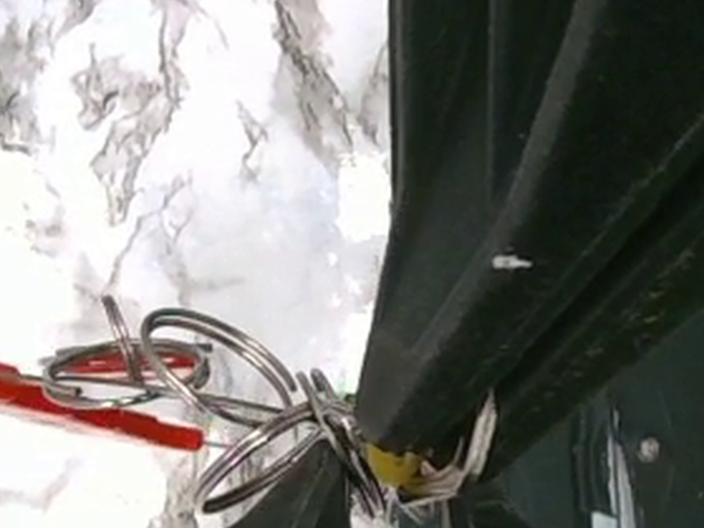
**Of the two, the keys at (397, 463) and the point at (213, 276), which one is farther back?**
The point at (213, 276), it's more distant.

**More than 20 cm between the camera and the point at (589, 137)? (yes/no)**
No.

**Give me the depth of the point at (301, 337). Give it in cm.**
Depth: 41.0 cm.

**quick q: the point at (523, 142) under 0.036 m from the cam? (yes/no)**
No.

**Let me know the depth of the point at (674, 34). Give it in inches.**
Around 2.6 in.

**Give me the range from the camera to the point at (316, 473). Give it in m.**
It's about 0.127 m away.

